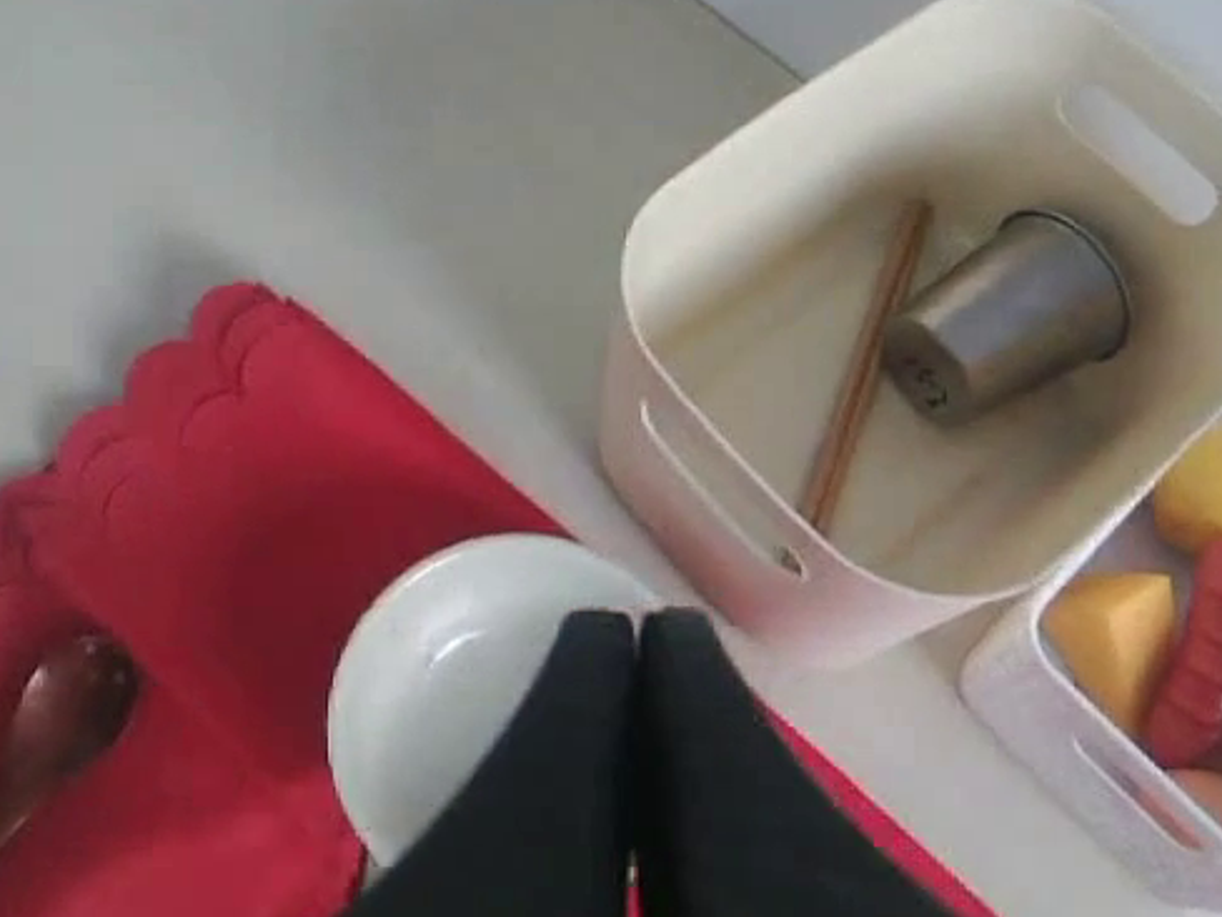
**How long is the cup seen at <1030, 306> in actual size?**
10.5 centimetres

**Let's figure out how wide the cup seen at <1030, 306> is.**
6.5 centimetres

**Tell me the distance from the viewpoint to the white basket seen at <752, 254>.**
53.0 centimetres

